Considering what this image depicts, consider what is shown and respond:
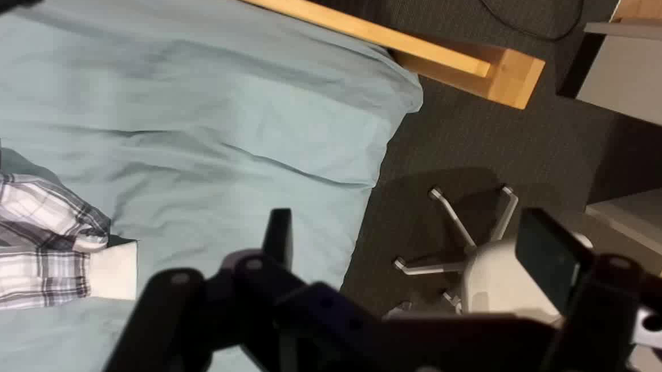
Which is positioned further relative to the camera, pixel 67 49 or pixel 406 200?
pixel 406 200

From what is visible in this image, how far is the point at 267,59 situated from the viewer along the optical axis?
23.11 inches

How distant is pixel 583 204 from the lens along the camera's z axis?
2066 millimetres

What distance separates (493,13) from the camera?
1527mm

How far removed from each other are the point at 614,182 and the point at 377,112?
1926mm

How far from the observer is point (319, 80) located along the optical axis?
62.3 centimetres

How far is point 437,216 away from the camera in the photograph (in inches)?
71.92

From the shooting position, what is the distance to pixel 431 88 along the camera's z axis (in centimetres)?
158.8

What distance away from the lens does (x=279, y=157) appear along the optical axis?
646 millimetres

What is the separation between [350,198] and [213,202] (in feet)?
0.734

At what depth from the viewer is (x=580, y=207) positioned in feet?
6.773

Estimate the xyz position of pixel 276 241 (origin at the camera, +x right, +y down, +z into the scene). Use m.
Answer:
(-0.017, 0.017, 0.131)

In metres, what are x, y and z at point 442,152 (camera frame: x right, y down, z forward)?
(0.455, -0.138, 1.714)

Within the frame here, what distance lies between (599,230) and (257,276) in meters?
2.503

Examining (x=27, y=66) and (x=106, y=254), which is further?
(x=106, y=254)

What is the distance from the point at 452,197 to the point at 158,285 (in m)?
1.803
